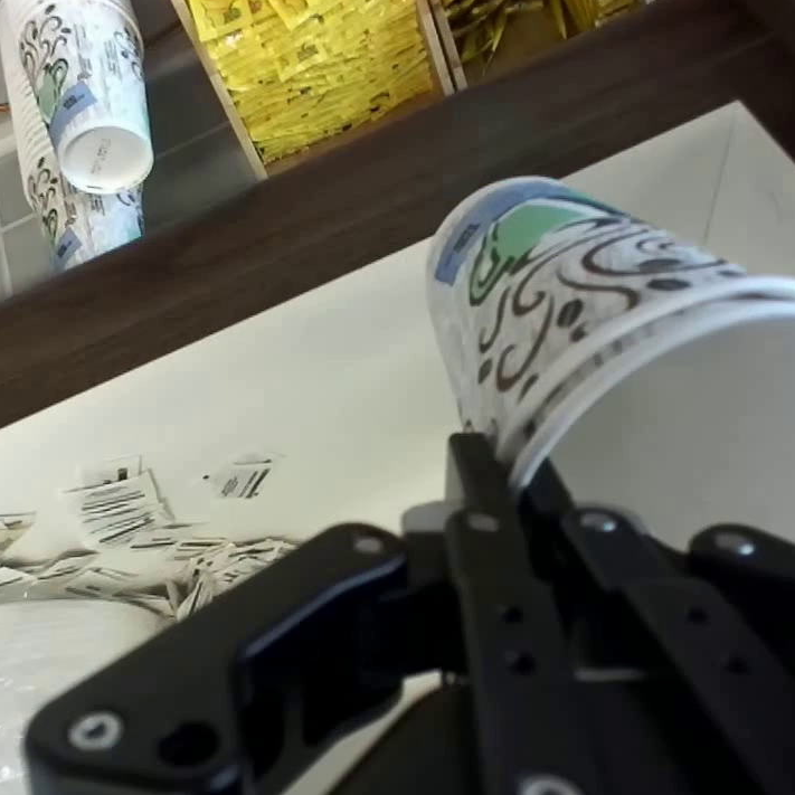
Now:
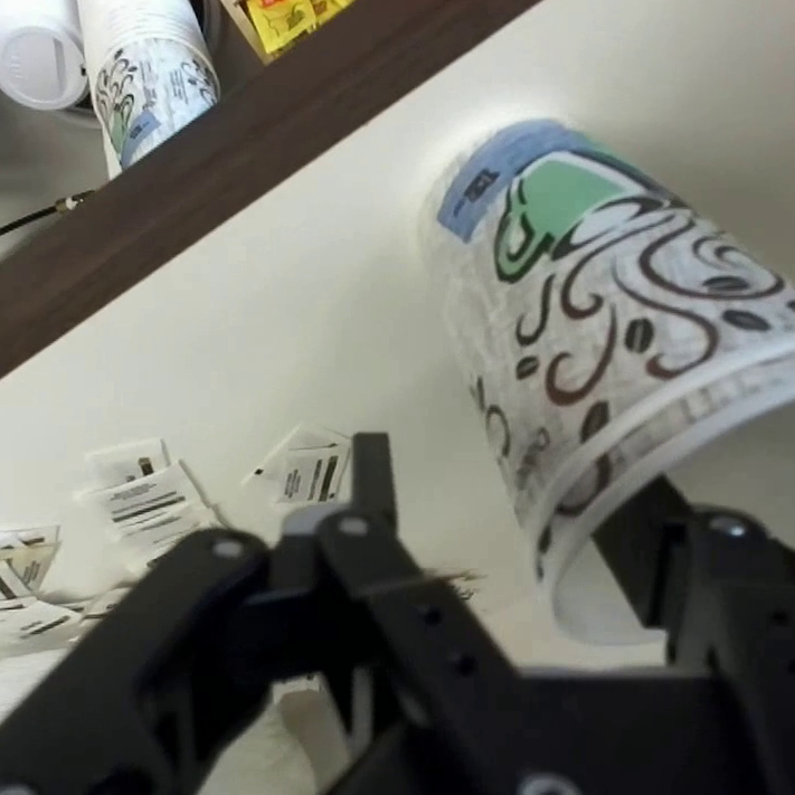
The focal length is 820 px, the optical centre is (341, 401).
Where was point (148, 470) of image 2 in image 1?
[123, 476]
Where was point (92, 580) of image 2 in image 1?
[44, 550]
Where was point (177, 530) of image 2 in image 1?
[131, 517]
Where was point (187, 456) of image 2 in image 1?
[154, 466]
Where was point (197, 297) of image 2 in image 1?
[203, 368]
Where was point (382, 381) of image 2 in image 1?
[317, 421]
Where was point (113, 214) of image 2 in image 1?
[132, 282]
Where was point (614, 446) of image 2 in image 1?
moved
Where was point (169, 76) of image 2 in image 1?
[103, 46]
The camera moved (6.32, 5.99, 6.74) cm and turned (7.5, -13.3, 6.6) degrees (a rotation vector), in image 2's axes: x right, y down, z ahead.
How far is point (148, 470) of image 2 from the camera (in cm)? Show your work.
In image 1: (123, 476)
Lens distortion: small
With the camera's turn undone = (123, 476) rotated by (-7.5, 13.3, -6.6) degrees = (332, 596)
Disparity in x = 332 - 148 = 184 px
Pixels from centre = 332 - 341 = -9 px
Depth = (focal length * move right - pixels from centre * move ahead) / disparity = (820 * 6.32 - (-9) * 6.74) / 184 = (5182.4 - (-60.66)) / 184 = 5243.06 / 184 = 28.5 cm
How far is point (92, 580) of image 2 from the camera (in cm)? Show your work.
In image 1: (44, 550)
Lens distortion: small
With the camera's turn undone = (44, 550) rotated by (-7.5, 13.3, -6.6) degrees = (264, 676)
Disparity in x = 264 - 92 = 172 px
Pixels from centre = 264 - 341 = -77 px
Depth = (focal length * move right - pixels from centre * move ahead) / disparity = (820 * 6.32 - (-77) * 6.74) / 172 = (5182.4 - (-518.98)) / 172 = 5701.38 / 172 = 33.1 cm
